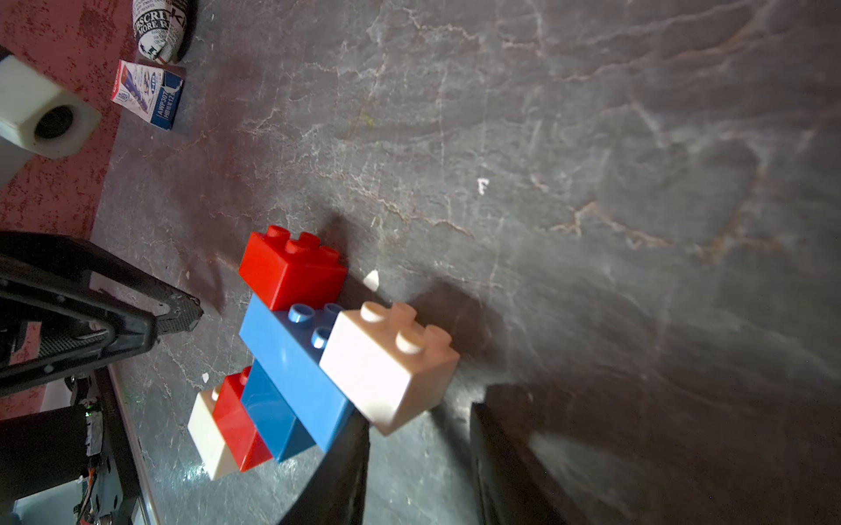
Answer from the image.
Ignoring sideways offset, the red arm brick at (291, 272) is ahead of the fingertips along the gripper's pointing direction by 3.6 cm.
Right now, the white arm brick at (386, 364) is 2.8 cm from the gripper tips.
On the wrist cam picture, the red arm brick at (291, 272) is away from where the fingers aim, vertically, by 3.2 cm up.
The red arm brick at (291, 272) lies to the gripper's left.
